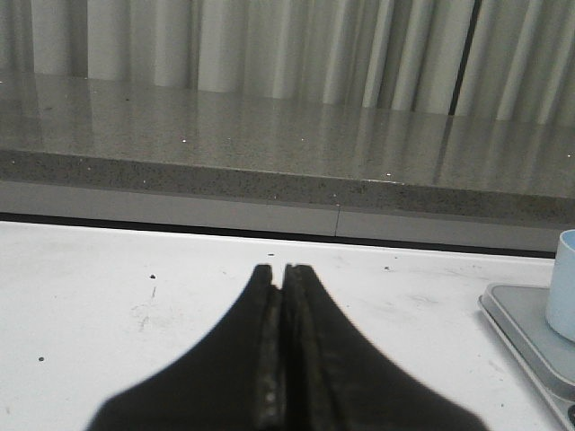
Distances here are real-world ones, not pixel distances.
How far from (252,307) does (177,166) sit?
483 mm

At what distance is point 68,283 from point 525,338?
1.439 feet

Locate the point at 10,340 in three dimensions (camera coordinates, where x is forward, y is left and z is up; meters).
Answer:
(0.371, 0.232, -0.121)

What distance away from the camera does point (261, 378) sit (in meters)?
0.068

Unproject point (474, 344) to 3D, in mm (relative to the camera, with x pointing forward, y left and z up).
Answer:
(432, -181, -145)

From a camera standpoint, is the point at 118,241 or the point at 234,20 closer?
the point at 118,241

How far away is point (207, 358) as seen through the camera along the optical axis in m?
0.072

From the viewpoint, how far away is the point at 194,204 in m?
0.581

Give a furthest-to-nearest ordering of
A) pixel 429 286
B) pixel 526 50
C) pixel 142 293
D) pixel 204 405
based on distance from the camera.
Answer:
pixel 526 50 > pixel 429 286 > pixel 142 293 > pixel 204 405

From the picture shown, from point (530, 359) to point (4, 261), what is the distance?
528 mm

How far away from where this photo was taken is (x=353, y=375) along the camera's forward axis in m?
0.069

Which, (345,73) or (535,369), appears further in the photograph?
(345,73)

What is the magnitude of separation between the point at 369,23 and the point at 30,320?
0.978 meters

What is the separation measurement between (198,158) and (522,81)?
0.991m

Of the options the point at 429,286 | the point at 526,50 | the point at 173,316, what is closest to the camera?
the point at 173,316

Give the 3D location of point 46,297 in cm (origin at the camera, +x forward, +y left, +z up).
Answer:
(43.0, 23.4, -9.9)

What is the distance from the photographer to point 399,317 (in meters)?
0.460

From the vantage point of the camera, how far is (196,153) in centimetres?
60.7

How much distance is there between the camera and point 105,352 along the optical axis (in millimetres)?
370

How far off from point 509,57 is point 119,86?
0.992m

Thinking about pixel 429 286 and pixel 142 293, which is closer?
pixel 142 293

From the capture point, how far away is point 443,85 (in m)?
1.169

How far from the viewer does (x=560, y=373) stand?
1.149 feet
